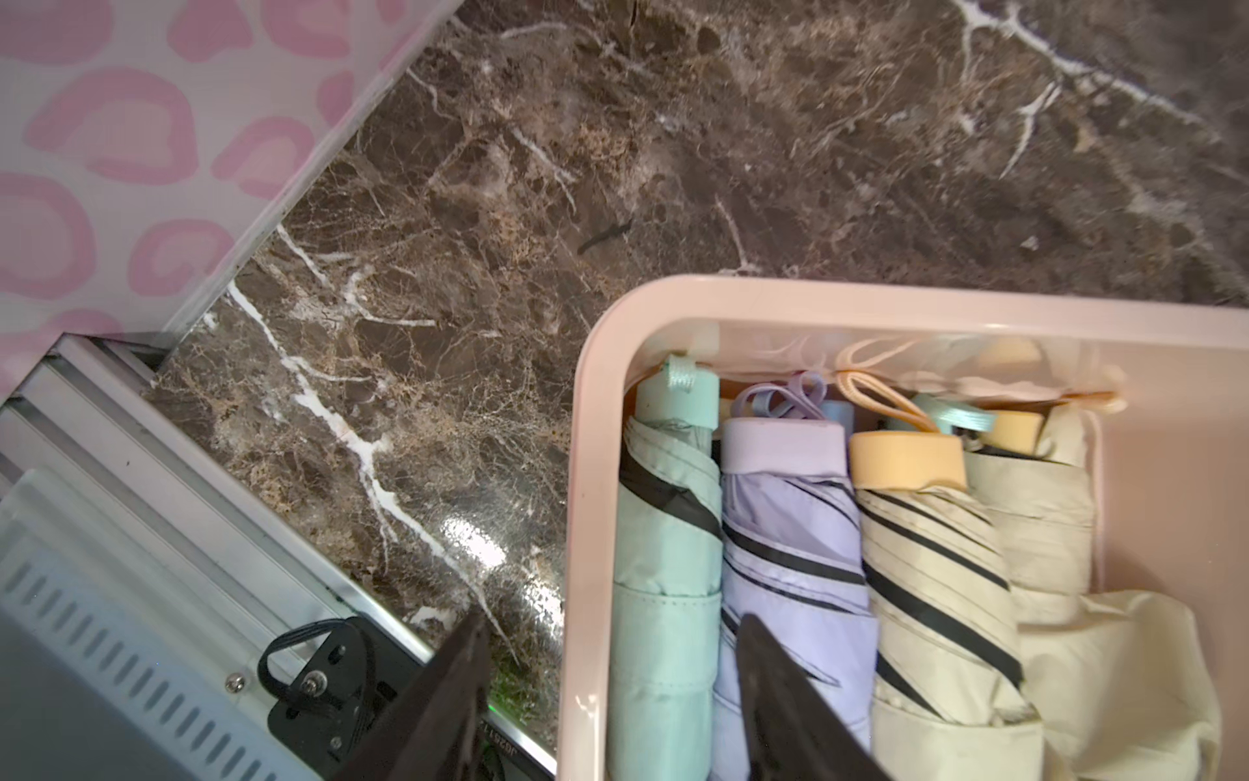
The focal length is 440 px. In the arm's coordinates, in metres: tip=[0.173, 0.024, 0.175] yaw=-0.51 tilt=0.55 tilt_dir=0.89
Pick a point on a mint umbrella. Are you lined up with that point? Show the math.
Mint umbrella: pixel (666, 540)
Where the gripper would land: (602, 598)
Gap right in the image ≈ 0.028 m
Gap up in the image ≈ 0.003 m
Image right, in the arm's axes = (cos(yaw), sin(yaw)) = (cos(-0.51), sin(-0.51)) = (0.873, -0.488)
Image up, in the arm's axes = (-sin(yaw), cos(yaw)) = (0.488, 0.873)
Move = gap right × image right + gap up × image up = 0.028 × (0.873, -0.488) + 0.003 × (0.488, 0.873) = (0.026, -0.011) m
New position = tip + move = (0.173, 0.024) + (0.026, -0.011) = (0.199, 0.013) m
Length of the move = √(0.026² + (-0.011)²) = 0.028 m
Lined up (within 0.02 m)? 0.028 ≥ 0.02, so no
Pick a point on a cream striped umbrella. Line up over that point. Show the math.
Cream striped umbrella: pixel (933, 561)
Where the gripper would land: (602, 598)
Gap right in the image ≈ 0.133 m
Gap up in the image ≈ -0.006 m, ignoring height (the point only appears above the landing spot because of the viewpoint)
Image right, in the arm's axes = (cos(yaw), sin(yaw)) = (cos(-0.51), sin(-0.51)) = (0.873, -0.488)
Image up, in the arm's axes = (-sin(yaw), cos(yaw)) = (0.488, 0.873)
Move = gap right × image right + gap up × image up = 0.133 × (0.873, -0.488) + (-0.006) × (0.488, 0.873) = (0.113, -0.070) m
New position = tip + move = (0.173, 0.024) + (0.113, -0.070) = (0.286, -0.046) m
Length of the move = √(0.113² + (-0.070)²) = 0.133 m
Lined up to begin with (within 0.02 m)? 0.133 ≥ 0.02, so no
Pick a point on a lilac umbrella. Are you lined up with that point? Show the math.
Lilac umbrella: pixel (790, 527)
Where the gripper would land: (602, 598)
Gap right in the image ≈ 0.079 m
Gap up in the image ≈ 0.005 m
Image right, in the arm's axes = (cos(yaw), sin(yaw)) = (cos(-0.51), sin(-0.51)) = (0.873, -0.488)
Image up, in the arm's axes = (-sin(yaw), cos(yaw)) = (0.488, 0.873)
Move = gap right × image right + gap up × image up = 0.079 × (0.873, -0.488) + 0.005 × (0.488, 0.873) = (0.071, -0.034) m
New position = tip + move = (0.173, 0.024) + (0.071, -0.034) = (0.244, -0.010) m
Length of the move = √(0.071² + (-0.034)²) = 0.079 m
Lined up (within 0.02 m)? 0.079 ≥ 0.02, so no
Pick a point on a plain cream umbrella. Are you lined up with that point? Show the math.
Plain cream umbrella: pixel (1040, 527)
Where the gripper would land: (602, 598)
Gap right in the image ≈ 0.222 m
Gap up in the image ≈ -0.004 m
Image right, in the arm's axes = (cos(yaw), sin(yaw)) = (cos(-0.51), sin(-0.51)) = (0.873, -0.488)
Image up, in the arm's axes = (-sin(yaw), cos(yaw)) = (0.488, 0.873)
Move = gap right × image right + gap up × image up = 0.222 × (0.873, -0.488) + (-0.004) × (0.488, 0.873) = (0.192, -0.112) m
New position = tip + move = (0.173, 0.024) + (0.192, -0.112) = (0.365, -0.088) m
Length of the move = √(0.192² + (-0.112)²) = 0.222 m
Lined up (within 0.02 m)? 0.222 ≥ 0.02, so no
